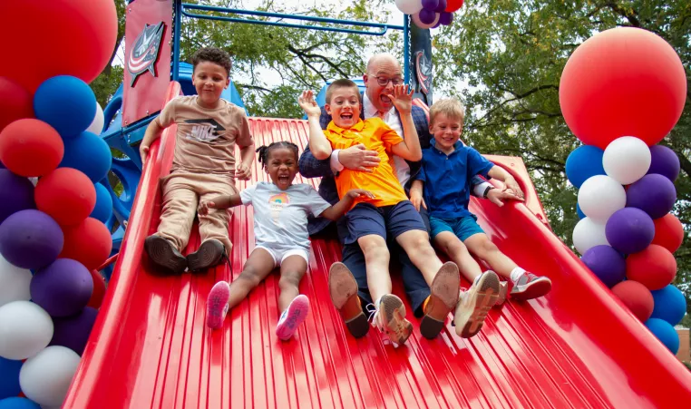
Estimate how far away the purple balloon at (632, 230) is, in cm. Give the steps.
Endpoints: (605, 230), (654, 230)
True size ≈ 25.8 cm
Size in the image = 654 - 605 = 49 px
Focal length ≈ 610 px
Distance from the camera = focal length · true size / size in the image = 610 · 25.8 / 49 = 321.2 cm
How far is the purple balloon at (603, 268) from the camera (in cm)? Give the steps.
Endpoints: (591, 247), (623, 280)
True size ≈ 24.2 cm
Size in the image = √((623 - 591)² + (280 - 247)²) = 46 px
Distance from the camera = focal length · true size / size in the image = 610 · 24.2 / 46 = 320.9 cm
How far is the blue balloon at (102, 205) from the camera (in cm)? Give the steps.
Endpoints: (105, 187), (100, 220)
True size ≈ 16.9 cm
Size in the image = √((105 - 100)² + (220 - 187)²) = 33 px
Distance from the camera = focal length · true size / size in the image = 610 · 16.9 / 33 = 312.4 cm
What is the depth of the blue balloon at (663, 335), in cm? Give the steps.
Endpoints: (647, 320), (678, 351)
True size ≈ 23.0 cm
Size in the image = √((678 - 647)² + (351 - 320)²) = 44 px
Distance from the camera = focal length · true size / size in the image = 610 · 23.0 / 44 = 318.9 cm
